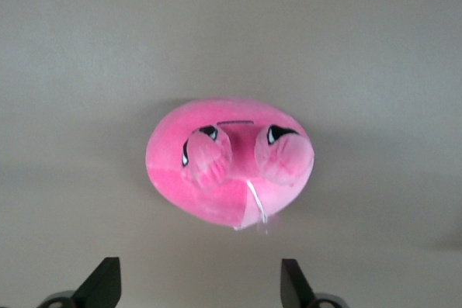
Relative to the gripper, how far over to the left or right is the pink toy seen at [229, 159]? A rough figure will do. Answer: right: 2 cm
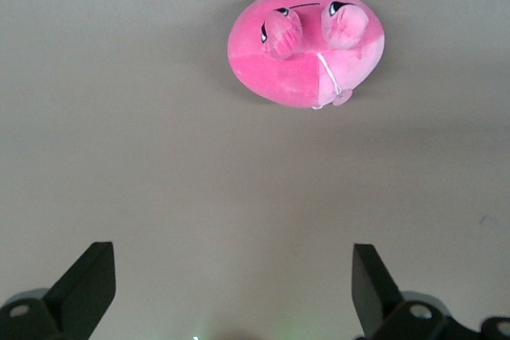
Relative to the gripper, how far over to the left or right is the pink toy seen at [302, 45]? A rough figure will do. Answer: right: 6 cm
